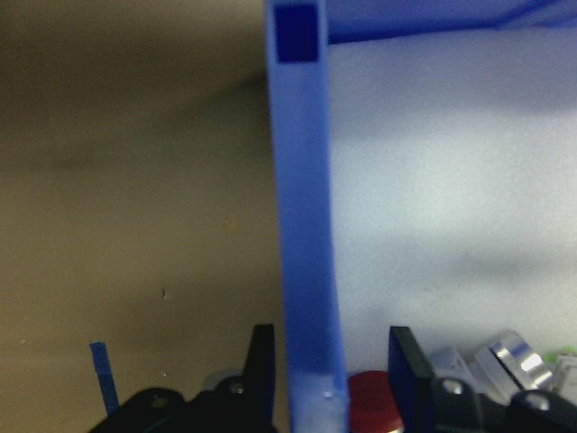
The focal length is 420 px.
Out of the surface at (528, 192) and the surface at (4, 160), which one is the farther away? Reply in plain English.
Answer: The surface at (4, 160) is more distant.
Find the distance between the surface at (4, 160) and the surface at (251, 262). Reply in plain English.
Answer: About 0.148 m.
What's the depth to the surface at (357, 157)? Reply in plain English.
Answer: About 0.200 m.
